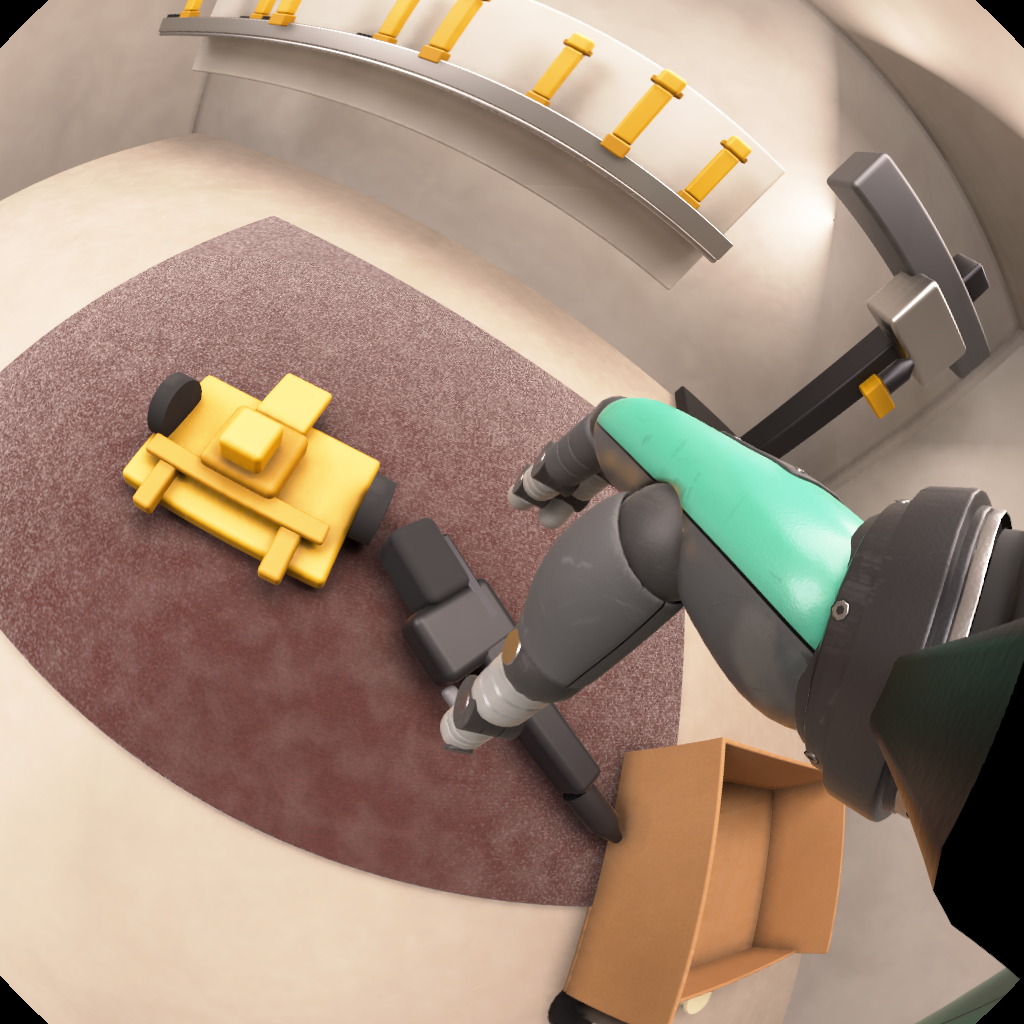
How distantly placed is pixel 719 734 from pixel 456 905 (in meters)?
0.589

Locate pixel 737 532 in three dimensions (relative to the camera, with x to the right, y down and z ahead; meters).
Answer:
(0.044, 0.004, 0.073)

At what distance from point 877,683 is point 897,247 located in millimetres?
1372

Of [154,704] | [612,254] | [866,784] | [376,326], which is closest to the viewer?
[866,784]

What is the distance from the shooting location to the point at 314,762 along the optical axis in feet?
1.138

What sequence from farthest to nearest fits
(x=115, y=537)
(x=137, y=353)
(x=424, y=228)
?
(x=424, y=228) > (x=137, y=353) > (x=115, y=537)

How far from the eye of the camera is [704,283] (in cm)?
164.5

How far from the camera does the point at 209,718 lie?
30.9 cm

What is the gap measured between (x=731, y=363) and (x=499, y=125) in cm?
164.1

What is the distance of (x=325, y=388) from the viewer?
594 mm

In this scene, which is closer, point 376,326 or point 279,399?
point 279,399

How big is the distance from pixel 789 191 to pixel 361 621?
2.222 meters

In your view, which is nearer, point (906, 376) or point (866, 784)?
point (866, 784)

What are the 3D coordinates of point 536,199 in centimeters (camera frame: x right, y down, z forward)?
(11.4, -145.6, 155.9)

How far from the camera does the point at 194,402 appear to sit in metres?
0.420

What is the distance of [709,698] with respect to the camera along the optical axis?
708 millimetres

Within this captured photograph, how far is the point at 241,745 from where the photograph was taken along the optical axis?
31.4 centimetres

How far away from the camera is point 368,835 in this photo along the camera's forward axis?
330mm

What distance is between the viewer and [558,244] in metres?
1.706

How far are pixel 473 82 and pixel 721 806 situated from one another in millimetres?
1600

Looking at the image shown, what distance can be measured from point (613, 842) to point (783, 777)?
39.4 cm

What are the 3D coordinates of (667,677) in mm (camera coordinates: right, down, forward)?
(277, 295, 667)

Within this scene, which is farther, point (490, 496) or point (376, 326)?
point (376, 326)
